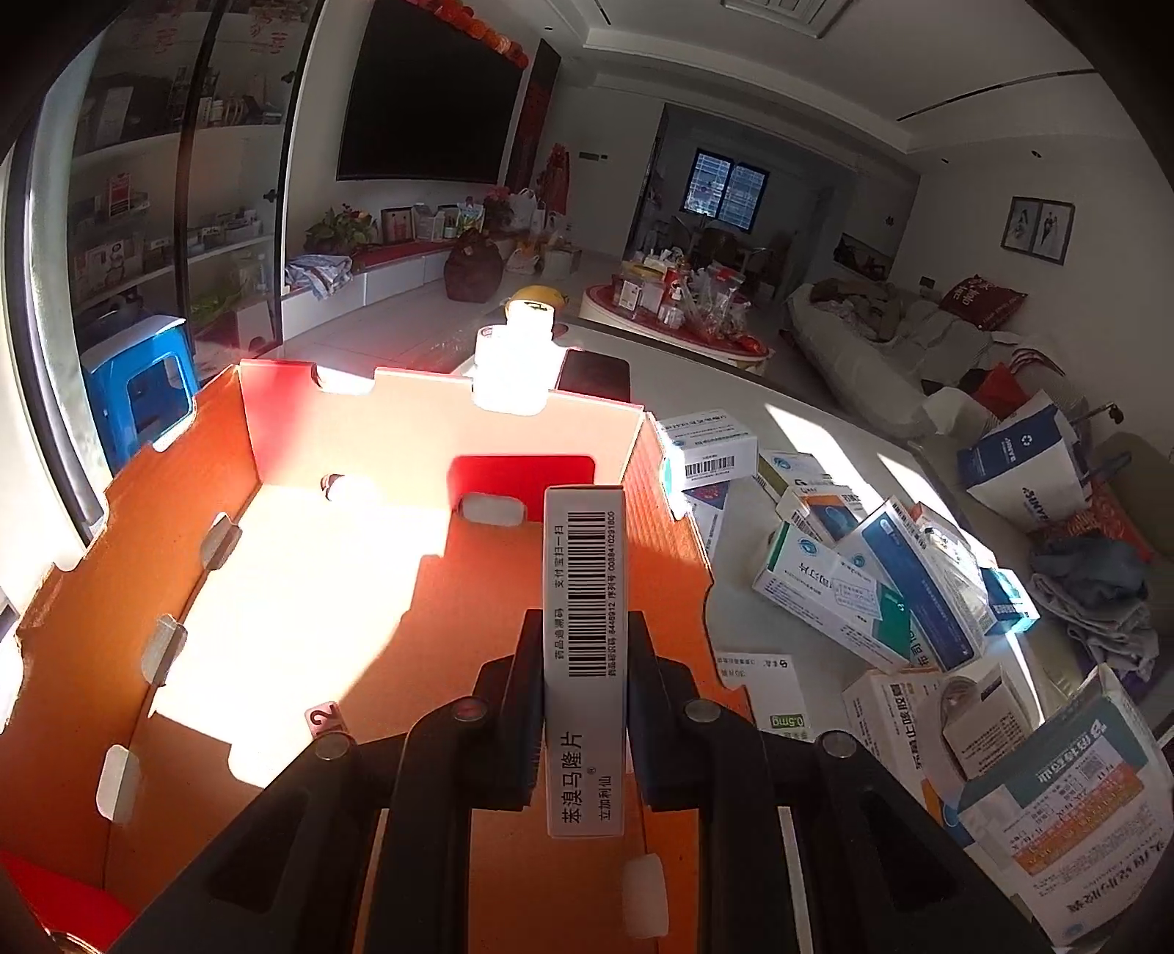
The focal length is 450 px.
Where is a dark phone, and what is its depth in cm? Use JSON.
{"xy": [595, 375], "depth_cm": 47.4}
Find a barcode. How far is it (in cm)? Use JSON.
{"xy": [585, 632], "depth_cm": 9.7}
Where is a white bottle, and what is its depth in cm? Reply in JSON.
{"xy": [514, 360], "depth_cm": 43.5}
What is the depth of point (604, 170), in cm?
414.4
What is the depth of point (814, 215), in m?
4.281
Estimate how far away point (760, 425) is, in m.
0.502
